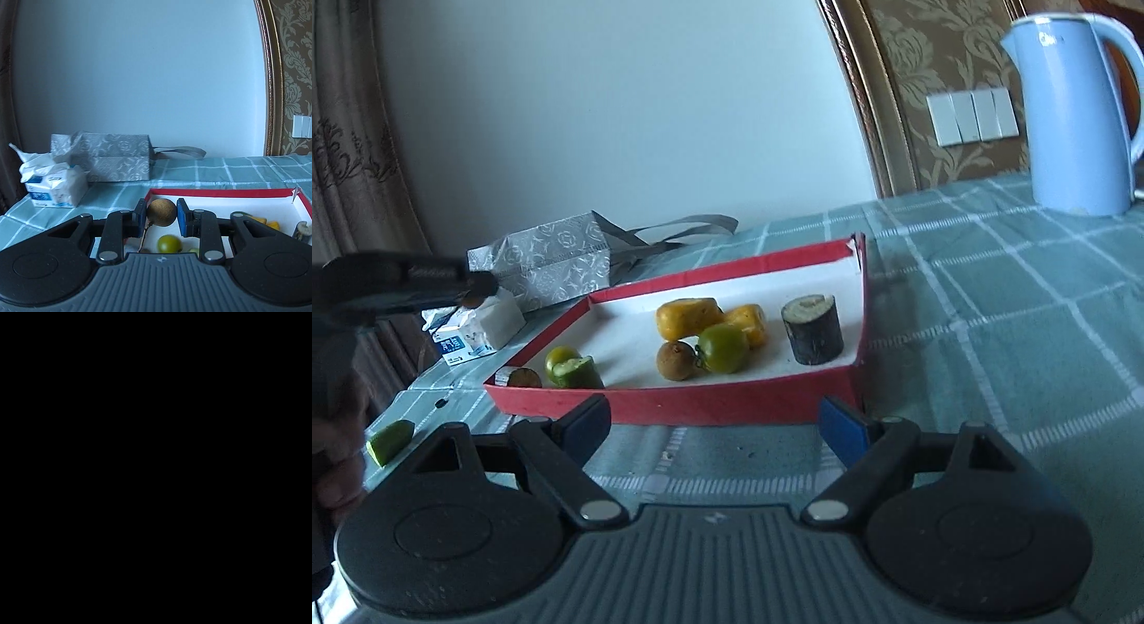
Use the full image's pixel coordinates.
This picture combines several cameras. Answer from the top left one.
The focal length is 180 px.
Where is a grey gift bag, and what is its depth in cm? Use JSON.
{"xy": [111, 158], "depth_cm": 45.1}
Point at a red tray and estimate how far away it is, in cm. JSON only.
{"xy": [219, 192], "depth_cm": 33.3}
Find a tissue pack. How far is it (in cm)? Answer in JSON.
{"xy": [53, 187], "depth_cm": 33.1}
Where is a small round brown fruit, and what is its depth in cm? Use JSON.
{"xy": [161, 212], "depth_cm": 12.4}
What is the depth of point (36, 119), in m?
0.77
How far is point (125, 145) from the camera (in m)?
0.44
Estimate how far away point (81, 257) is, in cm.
5.5
